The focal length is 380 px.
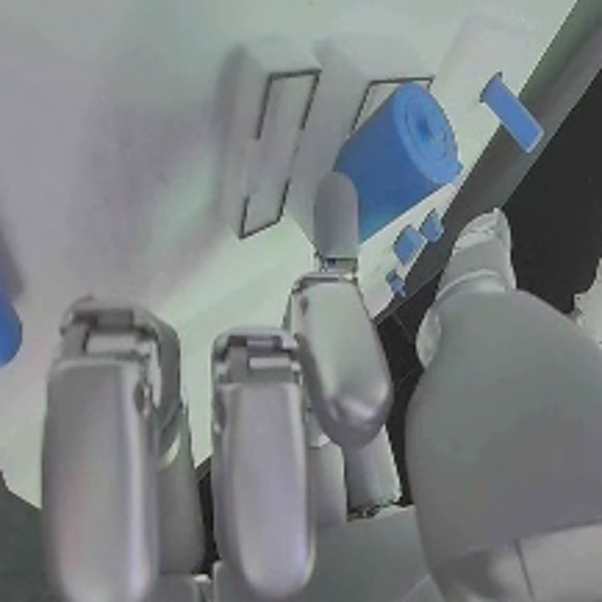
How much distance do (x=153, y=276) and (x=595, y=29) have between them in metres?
0.46

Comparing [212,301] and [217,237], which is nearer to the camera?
[217,237]

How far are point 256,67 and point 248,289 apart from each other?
0.365ft

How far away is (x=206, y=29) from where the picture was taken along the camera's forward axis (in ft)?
0.28

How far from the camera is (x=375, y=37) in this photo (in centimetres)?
12.2

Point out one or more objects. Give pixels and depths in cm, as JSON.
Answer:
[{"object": "short blue cylinder", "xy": [395, 156], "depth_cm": 11.1}]

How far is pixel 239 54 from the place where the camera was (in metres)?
0.10

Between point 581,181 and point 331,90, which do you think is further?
point 581,181

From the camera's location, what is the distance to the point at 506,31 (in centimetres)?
17.5

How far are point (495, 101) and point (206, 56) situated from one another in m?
0.18

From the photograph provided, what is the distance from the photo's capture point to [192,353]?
20.0 centimetres

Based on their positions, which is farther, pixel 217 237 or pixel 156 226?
pixel 217 237

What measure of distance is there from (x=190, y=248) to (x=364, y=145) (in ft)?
0.23

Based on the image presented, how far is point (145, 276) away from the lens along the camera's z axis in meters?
0.14

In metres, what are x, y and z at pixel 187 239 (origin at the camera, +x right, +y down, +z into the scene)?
(-0.042, -0.018, 0.138)

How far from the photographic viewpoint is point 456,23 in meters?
0.14

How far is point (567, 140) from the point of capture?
22.43 inches

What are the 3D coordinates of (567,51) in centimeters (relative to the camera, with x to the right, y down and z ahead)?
(25.4, -20.7, 27.6)
